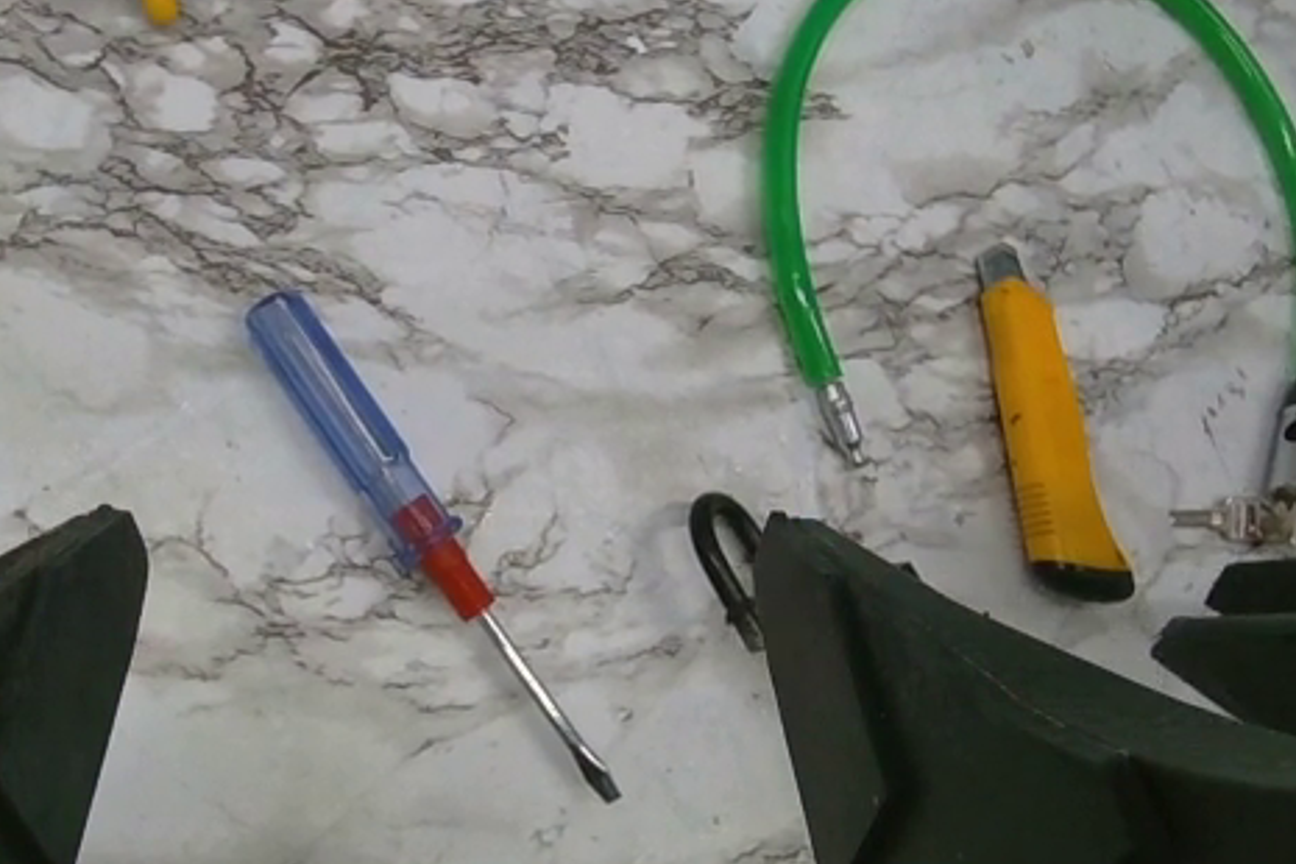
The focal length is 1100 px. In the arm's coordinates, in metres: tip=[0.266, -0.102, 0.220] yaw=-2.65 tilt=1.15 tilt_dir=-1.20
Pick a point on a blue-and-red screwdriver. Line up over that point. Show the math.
Blue-and-red screwdriver: at (299, 349)
Spot straight below the gripper: (307, 633)
Gap right in the picture ≈ -0.008 m
Gap up in the picture ≈ 0.086 m
Picture right, in the arm's axes = (cos(yaw), sin(yaw)) = (cos(-2.65), sin(-2.65)) = (-0.882, -0.472)
Picture up, in the arm's axes = (-sin(yaw), cos(yaw)) = (0.472, -0.882)
Move = gap right × picture right + gap up × picture up = -0.008 × (-0.882, -0.472) + 0.086 × (0.472, -0.882) = (0.048, -0.072) m
Target = tip + move = (0.266, -0.102) + (0.048, -0.072) = (0.314, -0.174) m
Distance to move = √(0.048² + (-0.072)²) = 0.087 m
Lined up already (within 0.02 m)? 0.087 ≥ 0.02, so no
